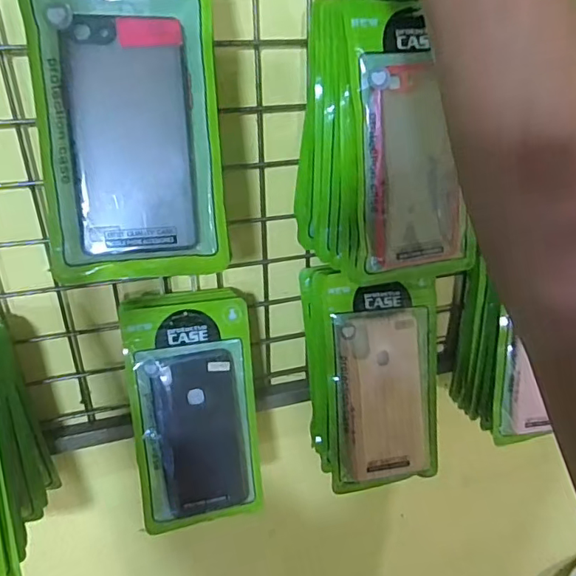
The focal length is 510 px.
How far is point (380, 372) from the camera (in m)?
0.482
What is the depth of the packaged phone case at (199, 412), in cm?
47.9
